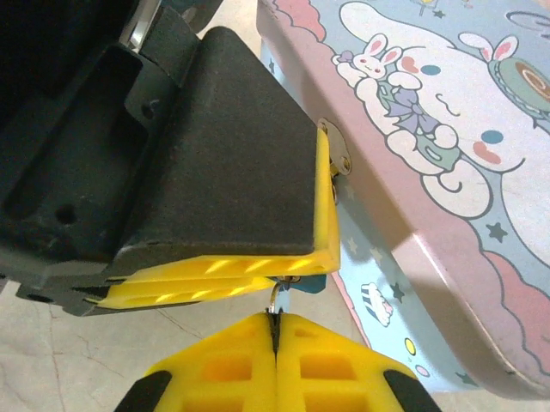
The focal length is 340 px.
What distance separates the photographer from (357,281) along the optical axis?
0.443 ft

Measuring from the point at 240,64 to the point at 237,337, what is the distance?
6.2 cm

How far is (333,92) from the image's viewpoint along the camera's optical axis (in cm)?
11.3

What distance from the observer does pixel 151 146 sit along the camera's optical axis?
0.201 feet

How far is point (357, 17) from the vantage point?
0.14 m

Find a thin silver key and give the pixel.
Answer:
(275, 299)

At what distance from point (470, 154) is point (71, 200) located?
0.357ft

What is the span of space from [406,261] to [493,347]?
28 mm

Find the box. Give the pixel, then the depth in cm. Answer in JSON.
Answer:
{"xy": [447, 172], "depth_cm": 10.1}

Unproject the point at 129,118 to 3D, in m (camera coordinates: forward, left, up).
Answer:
(0.060, 0.025, 0.016)

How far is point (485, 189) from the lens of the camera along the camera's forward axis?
0.325 ft

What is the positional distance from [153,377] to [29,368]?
10.3 centimetres

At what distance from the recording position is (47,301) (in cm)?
8.1

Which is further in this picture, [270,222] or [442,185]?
[442,185]

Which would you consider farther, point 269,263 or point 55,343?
point 55,343

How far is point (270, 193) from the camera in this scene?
0.07 m

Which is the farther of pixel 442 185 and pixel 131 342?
pixel 131 342

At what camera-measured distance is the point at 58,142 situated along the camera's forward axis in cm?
5.1

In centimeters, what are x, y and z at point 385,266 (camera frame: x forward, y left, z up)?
(11.2, -3.8, -2.0)
